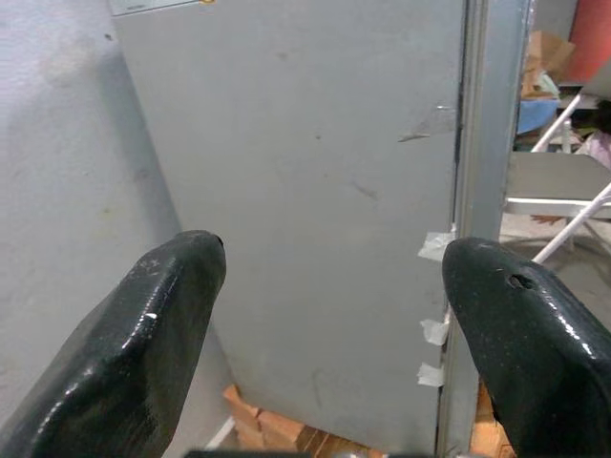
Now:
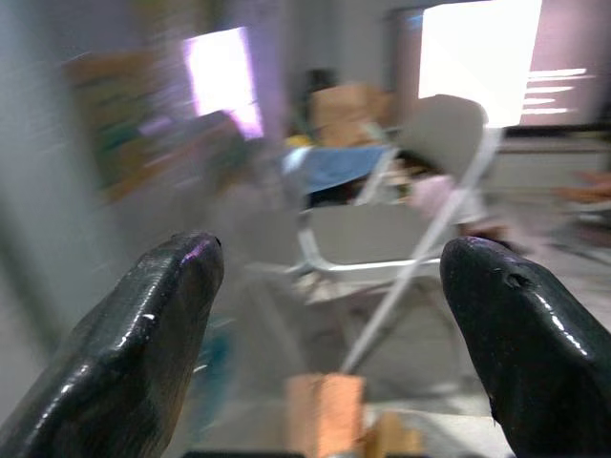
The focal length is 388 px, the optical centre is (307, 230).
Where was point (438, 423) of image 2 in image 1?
hidden
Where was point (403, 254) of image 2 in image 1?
[582, 195]
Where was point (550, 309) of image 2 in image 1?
on the gripper
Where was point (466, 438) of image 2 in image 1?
out of view
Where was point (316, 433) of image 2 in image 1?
hidden
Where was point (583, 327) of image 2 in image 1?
on the gripper
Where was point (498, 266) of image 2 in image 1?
on the gripper
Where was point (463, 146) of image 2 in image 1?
out of view
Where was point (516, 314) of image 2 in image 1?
on the gripper
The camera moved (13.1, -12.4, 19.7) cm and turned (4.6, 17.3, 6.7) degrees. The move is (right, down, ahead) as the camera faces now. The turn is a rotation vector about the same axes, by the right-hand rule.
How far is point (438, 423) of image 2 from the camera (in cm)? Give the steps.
In image 1: hidden, so can't triangulate
Depth ≈ 94.4 cm
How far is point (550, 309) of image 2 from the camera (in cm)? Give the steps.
In image 1: it moves with the camera, so can't triangulate
Depth ≈ 6.5 cm
